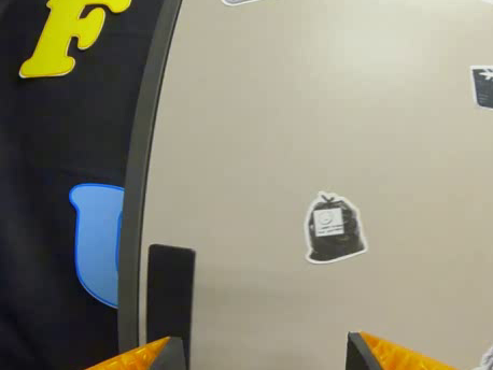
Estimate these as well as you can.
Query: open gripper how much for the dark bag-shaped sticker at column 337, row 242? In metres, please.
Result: Approximately 0.036 m
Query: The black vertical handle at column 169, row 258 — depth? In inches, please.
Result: Approximately 9.2 in
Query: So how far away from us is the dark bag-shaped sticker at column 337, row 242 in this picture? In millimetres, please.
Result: Approximately 230 mm
